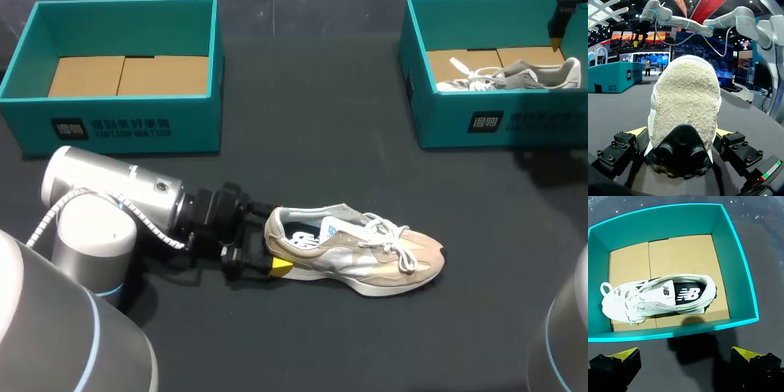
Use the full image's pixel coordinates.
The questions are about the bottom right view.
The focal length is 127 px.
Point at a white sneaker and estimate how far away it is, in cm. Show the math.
Position in the image: (659, 295)
Opposite edges: (657, 278), (661, 314)
Size in pixels = √((661 − 657)² + (314 − 278)²) = 36 px
Actual size ≈ 7.4 cm
Distance = focal length × actual size ÷ size in pixels = 127 × 7.4 ÷ 36 = 26.1 cm
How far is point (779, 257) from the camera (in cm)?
39.5
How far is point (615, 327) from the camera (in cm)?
33.0
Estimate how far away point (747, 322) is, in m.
0.214
